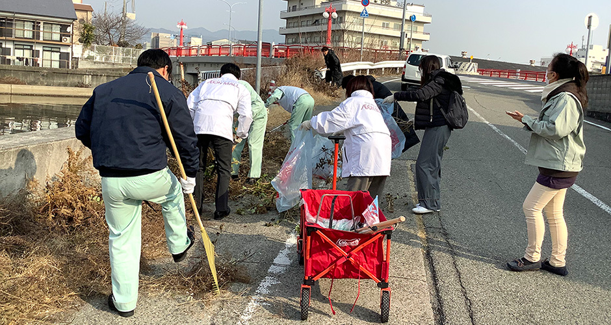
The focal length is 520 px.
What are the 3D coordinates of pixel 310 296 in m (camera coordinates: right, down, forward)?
(0.04, 1.06, 4.12)

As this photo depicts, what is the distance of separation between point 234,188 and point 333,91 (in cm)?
1156

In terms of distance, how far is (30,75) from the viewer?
3431cm

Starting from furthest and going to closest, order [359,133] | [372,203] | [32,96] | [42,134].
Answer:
[32,96] > [42,134] > [359,133] > [372,203]

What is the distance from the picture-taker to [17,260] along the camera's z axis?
4.13 meters

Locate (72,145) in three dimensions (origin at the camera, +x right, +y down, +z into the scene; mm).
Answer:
(-2656, -196, 5930)

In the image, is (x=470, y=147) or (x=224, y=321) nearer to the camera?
(x=224, y=321)

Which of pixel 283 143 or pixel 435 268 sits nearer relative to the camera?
pixel 435 268

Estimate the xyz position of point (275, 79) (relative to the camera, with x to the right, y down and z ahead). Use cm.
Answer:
(-98, -274, 1719)

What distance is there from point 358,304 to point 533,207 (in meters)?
1.92

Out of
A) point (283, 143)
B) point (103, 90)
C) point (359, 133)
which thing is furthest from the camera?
point (283, 143)

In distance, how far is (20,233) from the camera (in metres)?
4.79

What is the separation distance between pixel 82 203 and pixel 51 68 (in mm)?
34147

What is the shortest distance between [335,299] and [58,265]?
88.0 inches

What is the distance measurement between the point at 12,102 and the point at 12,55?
1124 cm

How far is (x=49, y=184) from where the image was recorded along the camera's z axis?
5430 mm

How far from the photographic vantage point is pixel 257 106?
7.34 meters

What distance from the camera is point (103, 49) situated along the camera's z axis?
1767 inches

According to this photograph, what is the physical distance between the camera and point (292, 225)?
20.0 feet

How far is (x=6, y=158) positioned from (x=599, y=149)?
37.2 ft

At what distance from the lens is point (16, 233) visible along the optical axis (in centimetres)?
479

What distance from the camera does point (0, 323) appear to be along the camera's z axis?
333 cm

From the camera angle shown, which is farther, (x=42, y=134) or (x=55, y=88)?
(x=55, y=88)
